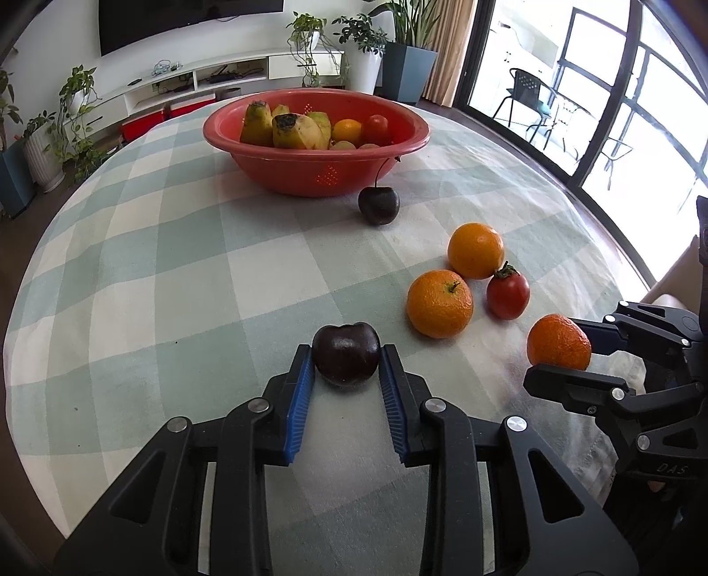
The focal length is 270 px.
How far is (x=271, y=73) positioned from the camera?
1.36 metres

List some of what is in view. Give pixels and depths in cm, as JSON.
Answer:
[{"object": "worktop", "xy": [177, 275], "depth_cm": 15.2}, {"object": "dark cherry", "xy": [346, 355], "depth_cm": 10.9}]

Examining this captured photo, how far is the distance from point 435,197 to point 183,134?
0.33 m

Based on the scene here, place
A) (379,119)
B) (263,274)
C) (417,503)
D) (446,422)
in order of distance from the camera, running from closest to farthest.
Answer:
(446,422) < (417,503) < (263,274) < (379,119)

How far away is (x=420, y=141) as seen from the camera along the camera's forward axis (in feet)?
0.58

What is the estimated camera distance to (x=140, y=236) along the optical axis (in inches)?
6.59

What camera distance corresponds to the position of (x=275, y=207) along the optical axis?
20.0cm

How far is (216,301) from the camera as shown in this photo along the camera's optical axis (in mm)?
146

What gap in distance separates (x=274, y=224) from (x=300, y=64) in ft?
6.12

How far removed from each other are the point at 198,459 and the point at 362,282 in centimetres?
12.9

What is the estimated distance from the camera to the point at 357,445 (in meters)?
0.11

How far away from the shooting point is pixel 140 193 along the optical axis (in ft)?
0.65

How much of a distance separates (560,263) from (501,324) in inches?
4.81

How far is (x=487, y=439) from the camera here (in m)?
0.06

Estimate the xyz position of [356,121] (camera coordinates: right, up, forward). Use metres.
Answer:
(0.013, 0.180, 0.265)

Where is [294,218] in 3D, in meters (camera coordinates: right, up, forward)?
(-0.037, 0.048, 0.193)

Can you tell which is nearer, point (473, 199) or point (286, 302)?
point (286, 302)

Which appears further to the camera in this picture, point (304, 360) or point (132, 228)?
point (132, 228)
